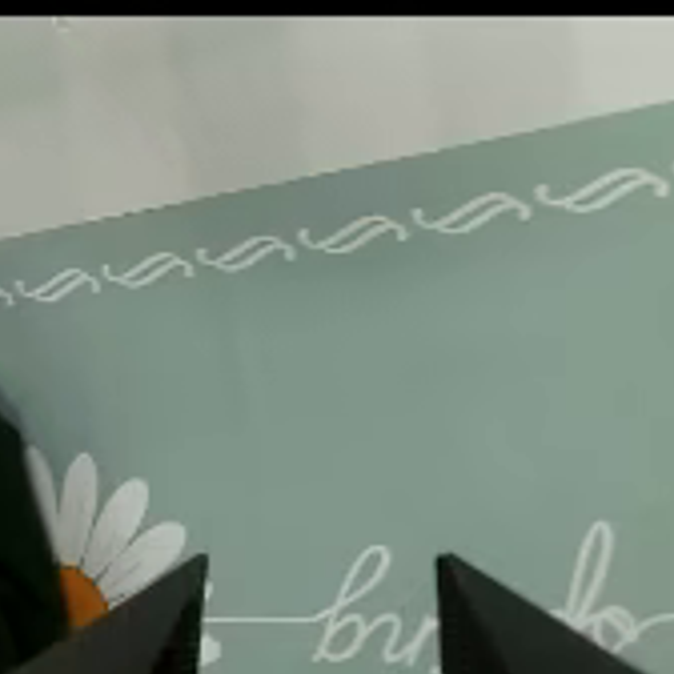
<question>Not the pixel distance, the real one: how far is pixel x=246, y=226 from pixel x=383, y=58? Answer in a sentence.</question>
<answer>A straight line from pixel x=246, y=226 to pixel x=383, y=58 would be 6.5 cm long.</answer>
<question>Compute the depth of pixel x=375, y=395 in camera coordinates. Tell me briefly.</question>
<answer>Pixel x=375, y=395 sits 28.1 cm from the camera.</answer>
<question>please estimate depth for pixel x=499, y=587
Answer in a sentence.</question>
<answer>From where the picture was taken, pixel x=499, y=587 is about 17.3 cm away.</answer>
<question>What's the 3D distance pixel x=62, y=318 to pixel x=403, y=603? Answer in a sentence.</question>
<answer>Taking depth into account, pixel x=62, y=318 and pixel x=403, y=603 are 15.2 cm apart.</answer>
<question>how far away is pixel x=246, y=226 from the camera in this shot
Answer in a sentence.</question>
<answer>The distance between the camera and pixel x=246, y=226 comes out to 29.4 cm.</answer>
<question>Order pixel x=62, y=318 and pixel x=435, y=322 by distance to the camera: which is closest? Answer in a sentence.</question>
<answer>Checking pixel x=62, y=318 against pixel x=435, y=322, the one with less depth is pixel x=435, y=322.</answer>
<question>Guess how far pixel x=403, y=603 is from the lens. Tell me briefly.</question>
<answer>Measured from the camera, pixel x=403, y=603 is 28.1 cm away.</answer>
